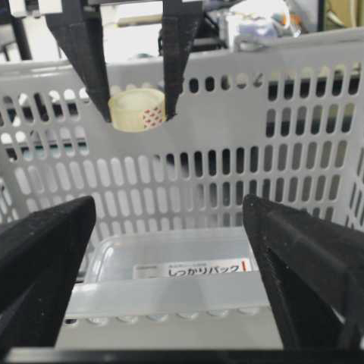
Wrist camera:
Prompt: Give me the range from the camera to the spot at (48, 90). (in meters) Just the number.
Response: 0.396

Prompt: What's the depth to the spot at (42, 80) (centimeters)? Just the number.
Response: 39.0

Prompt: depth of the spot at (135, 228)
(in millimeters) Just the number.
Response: 466

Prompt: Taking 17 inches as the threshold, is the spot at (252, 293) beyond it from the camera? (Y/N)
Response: N

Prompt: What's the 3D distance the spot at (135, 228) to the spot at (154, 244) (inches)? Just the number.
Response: 1.8

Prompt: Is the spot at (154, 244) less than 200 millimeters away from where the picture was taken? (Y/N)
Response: N

